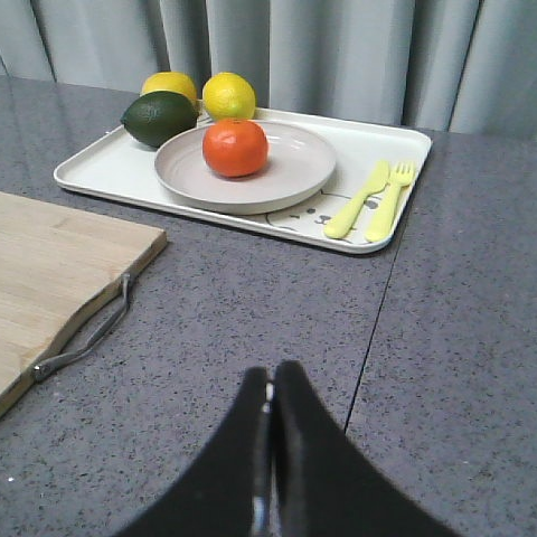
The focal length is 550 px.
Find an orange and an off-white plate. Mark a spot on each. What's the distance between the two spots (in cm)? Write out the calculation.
Orange: pixel (234, 142), depth ≈ 57.2 cm
Off-white plate: pixel (301, 157), depth ≈ 64.9 cm
Offset in the image plane ≈ 7.4 cm
Depth offset = 64.9 - 57.2 = 7.7 cm
Straight-line distance = √(offset in the image plane² + depth offset²) = √(7.4² + 7.7²) = 10.7 cm
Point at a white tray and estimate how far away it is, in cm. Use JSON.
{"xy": [112, 168], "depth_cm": 63.8}
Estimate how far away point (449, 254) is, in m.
0.497
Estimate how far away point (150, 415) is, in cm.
36.2
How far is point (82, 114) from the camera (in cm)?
77.5
